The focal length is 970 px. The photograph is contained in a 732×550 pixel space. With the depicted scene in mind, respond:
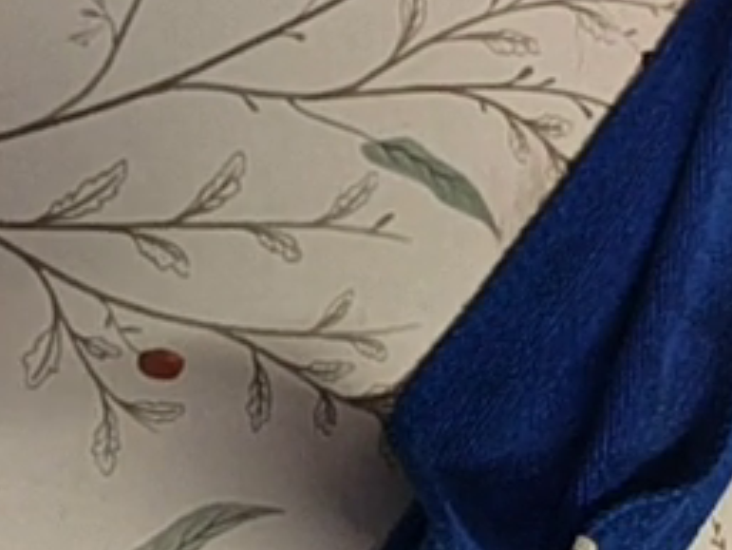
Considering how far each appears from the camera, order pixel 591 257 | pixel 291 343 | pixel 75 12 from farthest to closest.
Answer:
pixel 591 257, pixel 291 343, pixel 75 12

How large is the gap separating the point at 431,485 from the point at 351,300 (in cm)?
3.8

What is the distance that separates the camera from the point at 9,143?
0.153m

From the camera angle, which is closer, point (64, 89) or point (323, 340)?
point (64, 89)

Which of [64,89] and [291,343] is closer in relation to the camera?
[64,89]

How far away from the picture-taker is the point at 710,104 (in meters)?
0.208

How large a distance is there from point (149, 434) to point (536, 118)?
101mm

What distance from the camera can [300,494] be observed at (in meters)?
0.182

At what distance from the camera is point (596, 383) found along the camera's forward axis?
199mm

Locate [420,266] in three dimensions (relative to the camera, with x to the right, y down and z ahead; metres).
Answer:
(0.011, -0.002, 0.190)

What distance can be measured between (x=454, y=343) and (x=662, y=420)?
50 mm

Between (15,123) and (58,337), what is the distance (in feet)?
0.121

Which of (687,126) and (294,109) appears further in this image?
(687,126)

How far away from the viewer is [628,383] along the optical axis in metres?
0.195

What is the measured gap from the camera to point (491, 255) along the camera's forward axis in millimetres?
197

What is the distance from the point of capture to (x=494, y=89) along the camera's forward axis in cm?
19.4

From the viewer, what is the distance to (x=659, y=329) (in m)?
0.197

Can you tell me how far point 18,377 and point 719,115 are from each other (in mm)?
155

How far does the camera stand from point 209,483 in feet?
0.570

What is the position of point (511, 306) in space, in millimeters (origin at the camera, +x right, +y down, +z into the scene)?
(30, 6, 198)

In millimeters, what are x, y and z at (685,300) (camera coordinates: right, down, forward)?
(69, 6, 202)

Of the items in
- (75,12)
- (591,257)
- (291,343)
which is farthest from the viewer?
(591,257)

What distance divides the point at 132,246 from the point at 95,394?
2.7cm
